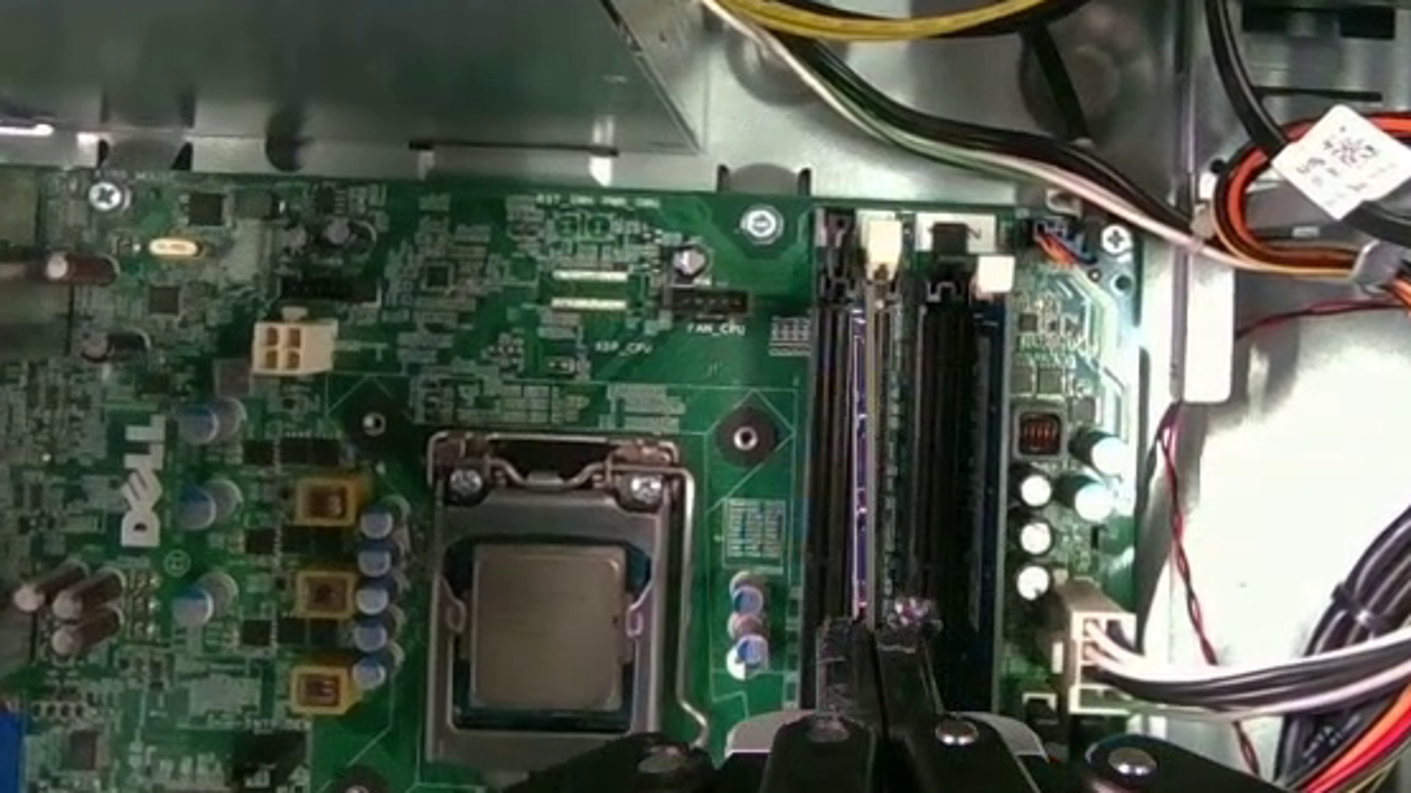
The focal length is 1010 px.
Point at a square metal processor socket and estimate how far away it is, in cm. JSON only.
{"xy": [550, 603], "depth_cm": 19.7}
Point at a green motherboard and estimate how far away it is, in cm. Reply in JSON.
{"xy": [415, 489], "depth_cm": 20.3}
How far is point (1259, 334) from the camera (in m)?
0.223
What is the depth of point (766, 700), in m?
0.203
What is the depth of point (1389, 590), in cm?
16.2
